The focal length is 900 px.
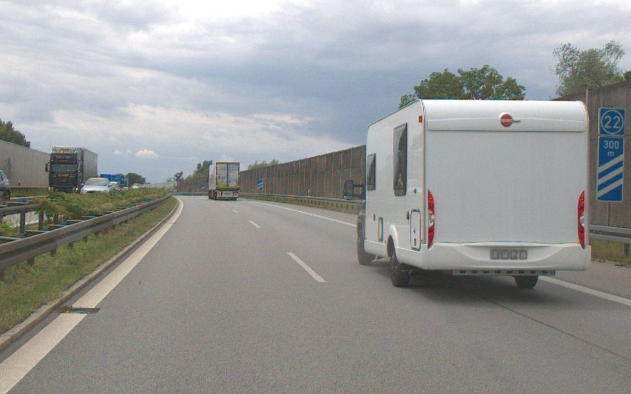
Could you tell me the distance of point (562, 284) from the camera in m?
13.2

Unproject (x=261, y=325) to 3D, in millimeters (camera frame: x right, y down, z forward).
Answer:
(-597, 1327, 9739)

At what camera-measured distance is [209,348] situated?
833 cm

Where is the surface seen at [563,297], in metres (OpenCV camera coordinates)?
(3.42, 1.32, 12.78)

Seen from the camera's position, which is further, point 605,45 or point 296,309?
point 605,45

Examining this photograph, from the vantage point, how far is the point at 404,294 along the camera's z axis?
1275 cm

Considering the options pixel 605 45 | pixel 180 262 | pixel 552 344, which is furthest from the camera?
pixel 605 45

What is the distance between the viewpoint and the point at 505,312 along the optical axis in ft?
36.5

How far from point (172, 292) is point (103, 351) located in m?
4.48

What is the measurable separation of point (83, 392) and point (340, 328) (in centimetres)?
377

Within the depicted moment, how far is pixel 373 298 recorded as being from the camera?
1229cm

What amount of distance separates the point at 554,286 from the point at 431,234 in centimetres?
239

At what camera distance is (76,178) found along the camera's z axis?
7117cm

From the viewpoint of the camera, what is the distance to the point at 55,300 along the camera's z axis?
10842mm

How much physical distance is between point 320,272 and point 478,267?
506 centimetres

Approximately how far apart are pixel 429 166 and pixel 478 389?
530 centimetres

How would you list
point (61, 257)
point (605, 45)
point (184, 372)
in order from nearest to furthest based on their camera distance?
point (184, 372) < point (61, 257) < point (605, 45)

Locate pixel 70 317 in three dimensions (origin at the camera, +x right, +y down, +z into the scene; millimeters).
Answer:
(-2755, 1296, 9954)

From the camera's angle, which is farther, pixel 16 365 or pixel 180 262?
pixel 180 262

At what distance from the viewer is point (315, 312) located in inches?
429

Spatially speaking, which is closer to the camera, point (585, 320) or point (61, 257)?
point (585, 320)

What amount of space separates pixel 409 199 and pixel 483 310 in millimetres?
2496

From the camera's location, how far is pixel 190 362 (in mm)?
7634
